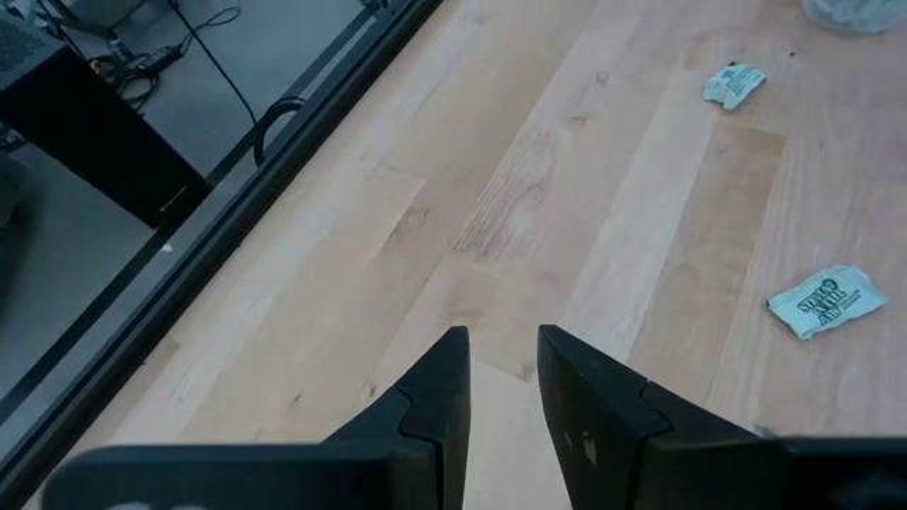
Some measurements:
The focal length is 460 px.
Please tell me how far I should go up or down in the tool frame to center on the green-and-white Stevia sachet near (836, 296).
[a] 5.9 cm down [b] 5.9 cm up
a
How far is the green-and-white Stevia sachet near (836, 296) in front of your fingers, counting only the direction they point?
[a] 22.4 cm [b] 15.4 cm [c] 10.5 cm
b
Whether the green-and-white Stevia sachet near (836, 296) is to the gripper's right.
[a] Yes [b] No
a
